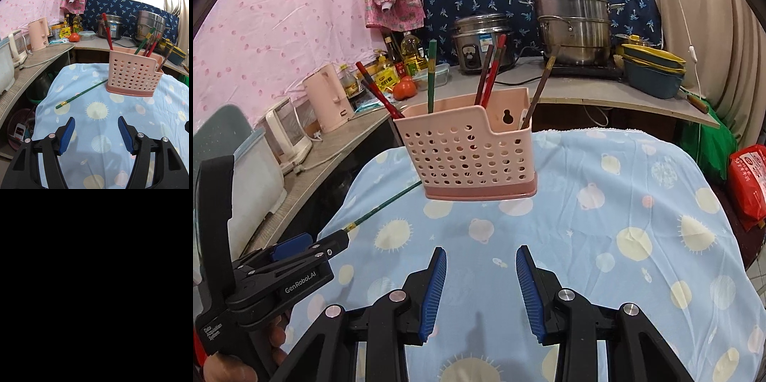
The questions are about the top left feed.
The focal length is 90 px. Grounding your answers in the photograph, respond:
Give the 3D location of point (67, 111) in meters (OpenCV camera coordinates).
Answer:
(-0.079, 0.050, 0.249)

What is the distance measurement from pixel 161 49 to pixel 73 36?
79.4 centimetres

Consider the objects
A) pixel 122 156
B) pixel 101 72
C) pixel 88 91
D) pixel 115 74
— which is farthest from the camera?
pixel 101 72

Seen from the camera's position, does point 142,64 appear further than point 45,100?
No

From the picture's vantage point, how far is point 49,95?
0.951 feet

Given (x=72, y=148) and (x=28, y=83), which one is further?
(x=28, y=83)

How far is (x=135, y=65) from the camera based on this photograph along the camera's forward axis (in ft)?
0.716

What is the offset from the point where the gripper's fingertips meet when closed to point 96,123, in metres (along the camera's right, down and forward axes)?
(0.003, 0.041, 0.096)

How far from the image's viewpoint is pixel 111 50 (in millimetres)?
211

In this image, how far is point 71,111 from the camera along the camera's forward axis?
25.0 centimetres

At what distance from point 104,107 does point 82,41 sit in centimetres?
64.0

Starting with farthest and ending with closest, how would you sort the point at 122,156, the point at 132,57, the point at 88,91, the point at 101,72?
the point at 101,72
the point at 88,91
the point at 132,57
the point at 122,156

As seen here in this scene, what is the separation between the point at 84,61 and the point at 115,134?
694mm

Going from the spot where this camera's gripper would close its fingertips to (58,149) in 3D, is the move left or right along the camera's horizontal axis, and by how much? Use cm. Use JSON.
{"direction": "left", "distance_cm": 3.3}

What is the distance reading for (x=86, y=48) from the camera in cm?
55.2

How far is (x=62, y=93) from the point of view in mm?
290

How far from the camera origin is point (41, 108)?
0.254 meters

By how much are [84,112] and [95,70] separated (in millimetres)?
201

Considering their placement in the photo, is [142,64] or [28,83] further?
[28,83]

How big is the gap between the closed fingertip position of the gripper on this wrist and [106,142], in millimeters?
105

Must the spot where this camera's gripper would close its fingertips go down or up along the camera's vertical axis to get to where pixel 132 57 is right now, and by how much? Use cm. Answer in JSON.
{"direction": "up", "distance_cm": 13.1}

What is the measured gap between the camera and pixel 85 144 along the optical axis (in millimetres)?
188

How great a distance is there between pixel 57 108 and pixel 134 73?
25.4cm

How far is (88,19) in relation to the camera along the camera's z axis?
83.8 cm

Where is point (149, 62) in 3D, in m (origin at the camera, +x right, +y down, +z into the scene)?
(0.151, -0.088, 0.201)

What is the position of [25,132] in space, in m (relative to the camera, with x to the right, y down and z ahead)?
(-0.435, 0.241, 0.399)

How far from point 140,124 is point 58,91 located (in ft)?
0.939
